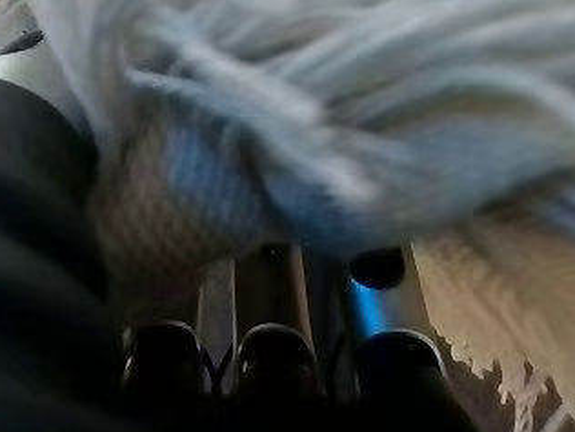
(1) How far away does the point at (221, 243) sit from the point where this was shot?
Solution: 0.076 m
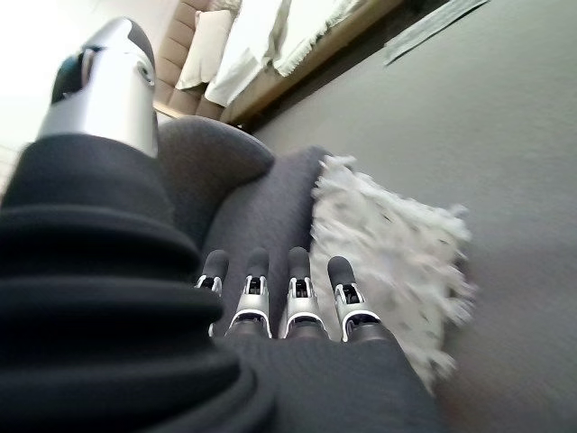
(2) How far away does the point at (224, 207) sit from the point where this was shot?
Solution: 1.069 m
